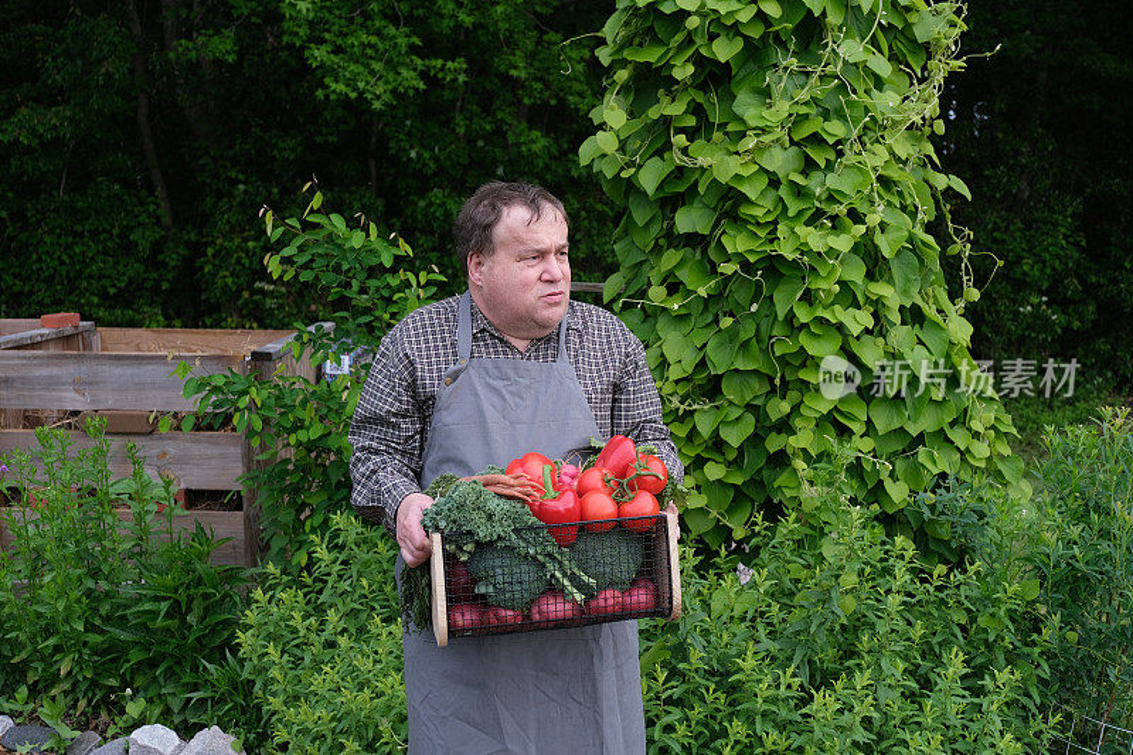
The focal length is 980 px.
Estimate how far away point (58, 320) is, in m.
5.434
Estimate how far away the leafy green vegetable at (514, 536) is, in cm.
168.0
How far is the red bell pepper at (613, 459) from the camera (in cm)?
183.8
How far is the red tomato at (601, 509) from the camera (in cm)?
174.1
